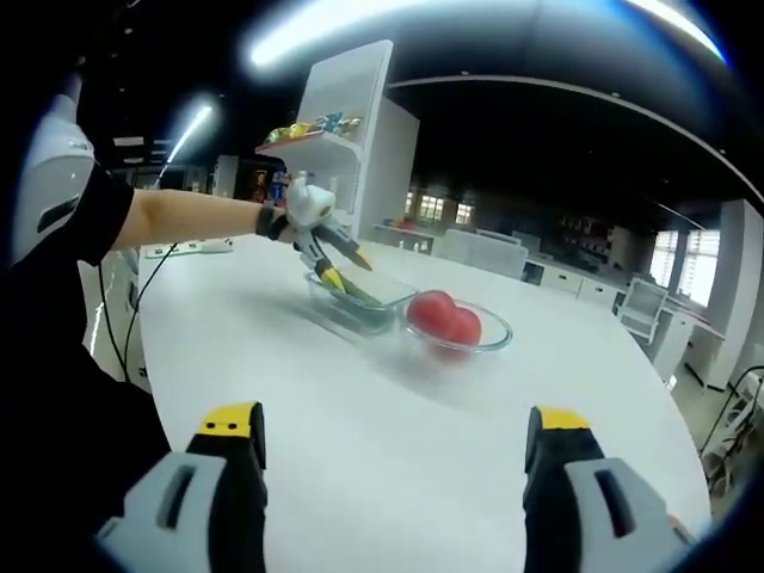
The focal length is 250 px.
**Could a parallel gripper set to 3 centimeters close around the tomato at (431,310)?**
No

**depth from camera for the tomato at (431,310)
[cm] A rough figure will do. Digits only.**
30

